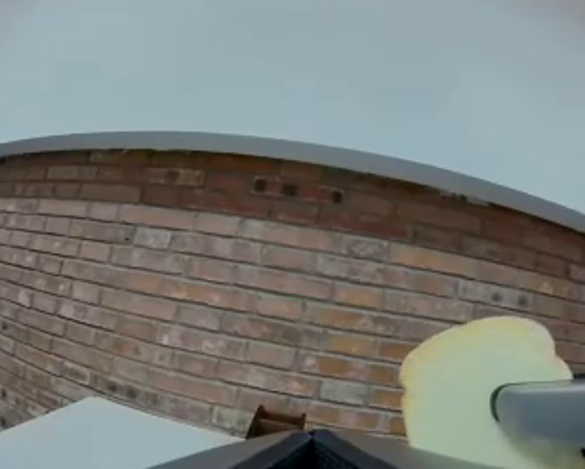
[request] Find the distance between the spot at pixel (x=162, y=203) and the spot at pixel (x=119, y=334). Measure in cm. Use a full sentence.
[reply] The spot at pixel (x=162, y=203) and the spot at pixel (x=119, y=334) sit about 36.3 cm from each other.
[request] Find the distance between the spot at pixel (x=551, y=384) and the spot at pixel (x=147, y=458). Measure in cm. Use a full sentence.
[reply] The spot at pixel (x=551, y=384) and the spot at pixel (x=147, y=458) sit about 63.6 cm from each other.
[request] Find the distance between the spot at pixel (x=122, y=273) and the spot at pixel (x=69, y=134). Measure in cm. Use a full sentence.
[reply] The spot at pixel (x=122, y=273) and the spot at pixel (x=69, y=134) sit about 39.5 cm from each other.
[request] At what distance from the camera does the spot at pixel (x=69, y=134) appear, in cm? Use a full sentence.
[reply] The spot at pixel (x=69, y=134) lies at roughly 66.6 cm from the camera.
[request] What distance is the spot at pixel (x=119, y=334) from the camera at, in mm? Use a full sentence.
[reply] The spot at pixel (x=119, y=334) lies at roughly 669 mm from the camera.
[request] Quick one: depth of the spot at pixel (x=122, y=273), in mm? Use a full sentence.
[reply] The camera is separated from the spot at pixel (x=122, y=273) by 708 mm.
